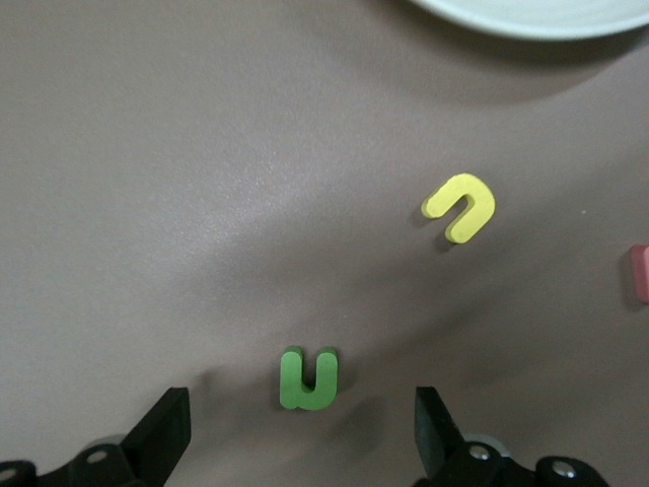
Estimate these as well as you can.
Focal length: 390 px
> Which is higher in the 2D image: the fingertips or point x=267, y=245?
point x=267, y=245
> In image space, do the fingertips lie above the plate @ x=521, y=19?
no
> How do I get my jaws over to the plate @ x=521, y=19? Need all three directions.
82 mm to the right, 148 mm up, 8 mm back
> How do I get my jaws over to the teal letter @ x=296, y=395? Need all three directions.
2 mm to the left, 3 mm up, 5 mm back
